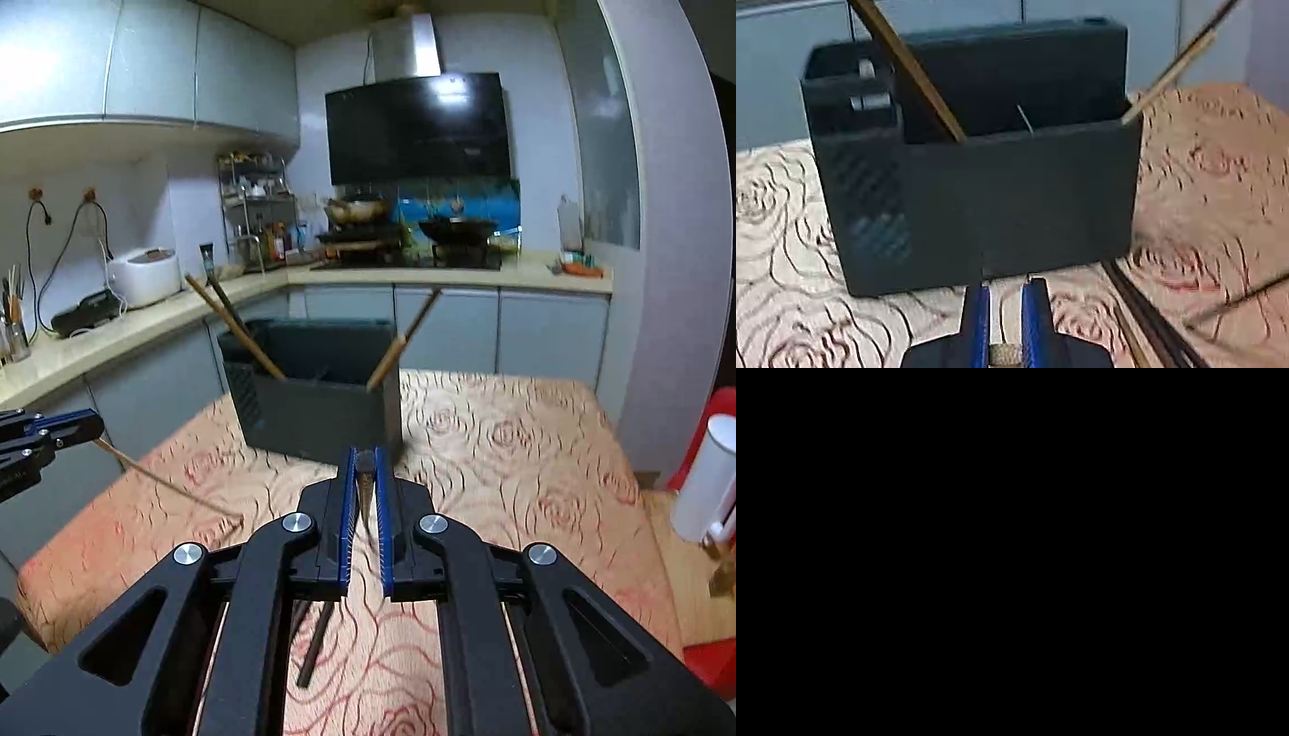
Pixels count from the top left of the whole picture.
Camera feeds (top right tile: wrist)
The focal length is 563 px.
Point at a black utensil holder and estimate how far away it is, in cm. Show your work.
Pixel: (990, 187)
Edge pixels: (820, 174), (1141, 131)
Size in pixels = √((1141 − 820)² + (174 − 131)²) = 324 px
Real size ≈ 20.5 cm
Distance = focal length × real size / size in pixels = 563 × 20.5 / 324 = 35.6 cm
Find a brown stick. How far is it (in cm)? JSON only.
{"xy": [890, 41], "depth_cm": 27.7}
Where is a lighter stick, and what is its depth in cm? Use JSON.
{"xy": [1200, 41], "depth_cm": 31.8}
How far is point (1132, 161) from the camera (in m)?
0.37
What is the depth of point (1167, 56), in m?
1.30
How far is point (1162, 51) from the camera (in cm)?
129.0
